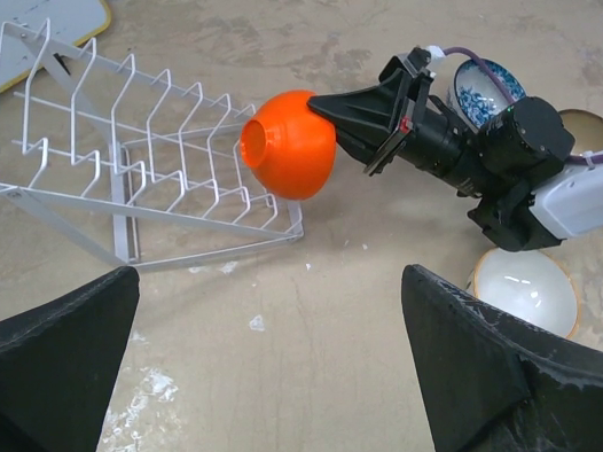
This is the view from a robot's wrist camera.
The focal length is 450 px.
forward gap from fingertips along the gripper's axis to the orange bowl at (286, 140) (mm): 224
